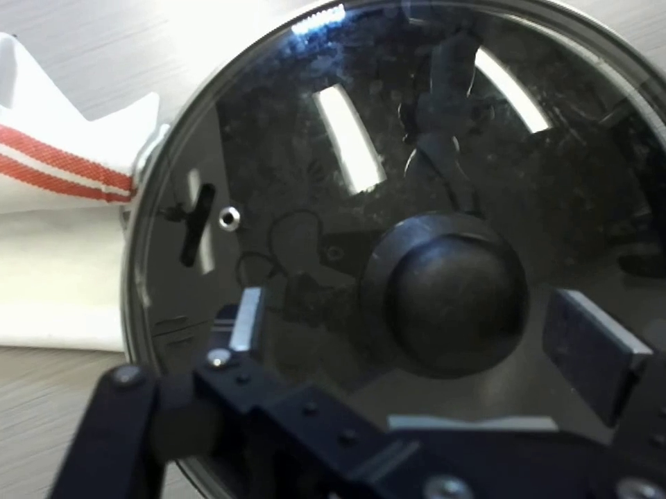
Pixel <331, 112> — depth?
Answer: 195 millimetres
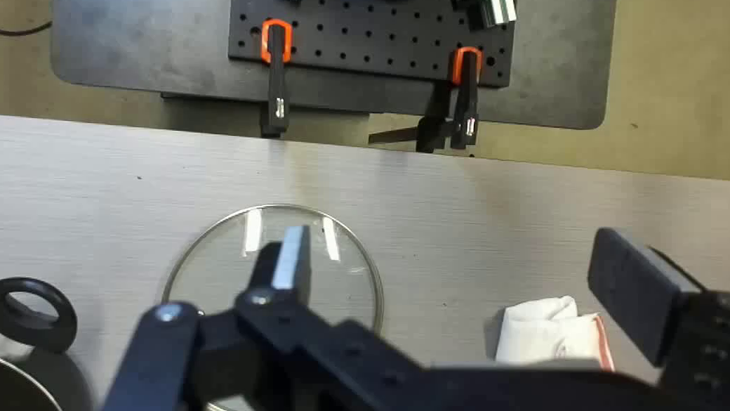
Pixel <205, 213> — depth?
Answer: 565 millimetres
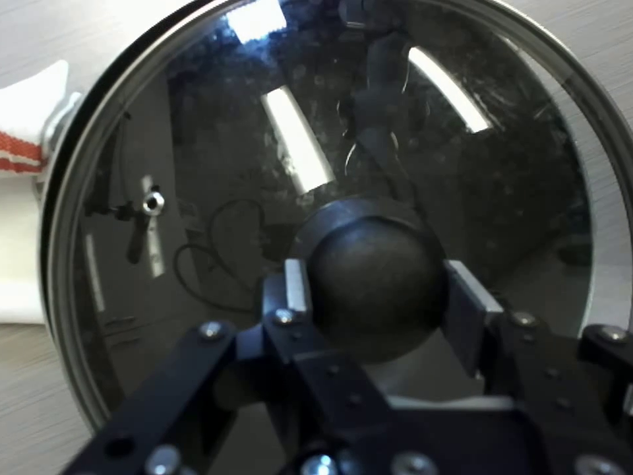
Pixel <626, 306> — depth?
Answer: 212 millimetres
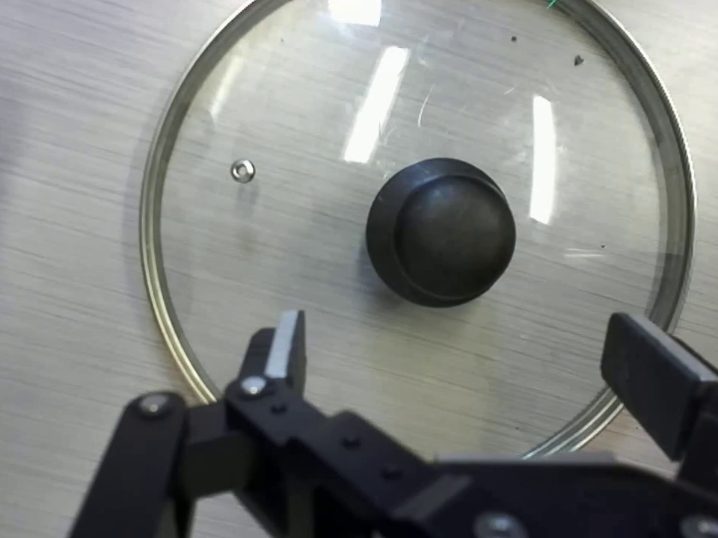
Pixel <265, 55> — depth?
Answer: 247 millimetres
